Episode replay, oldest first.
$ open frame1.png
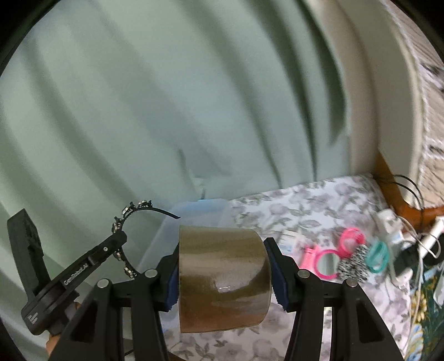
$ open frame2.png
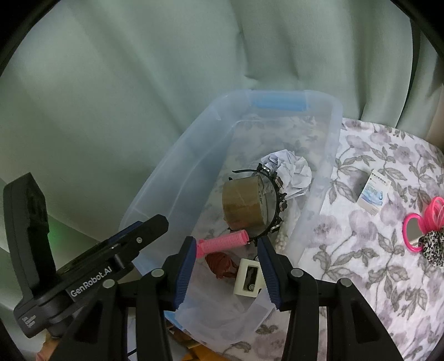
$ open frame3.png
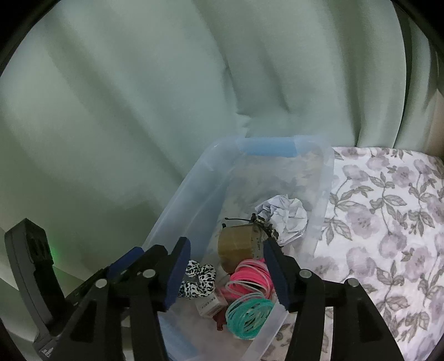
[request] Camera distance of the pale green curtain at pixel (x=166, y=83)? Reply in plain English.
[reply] Maybe 264 millimetres.
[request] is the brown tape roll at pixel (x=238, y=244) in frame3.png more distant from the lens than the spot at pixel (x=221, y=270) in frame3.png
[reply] No.
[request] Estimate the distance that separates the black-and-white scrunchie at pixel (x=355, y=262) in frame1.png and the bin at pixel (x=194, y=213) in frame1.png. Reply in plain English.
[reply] I get 419 millimetres.
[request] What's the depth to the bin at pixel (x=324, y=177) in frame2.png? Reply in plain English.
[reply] Roughly 125 millimetres from the viewpoint.
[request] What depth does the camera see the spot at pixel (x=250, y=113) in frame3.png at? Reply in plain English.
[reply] About 389 millimetres from the camera.
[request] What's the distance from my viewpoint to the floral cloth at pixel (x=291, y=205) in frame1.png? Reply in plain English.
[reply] Approximately 479 millimetres.
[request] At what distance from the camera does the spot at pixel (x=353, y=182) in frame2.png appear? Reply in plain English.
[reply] Its depth is about 255 millimetres.
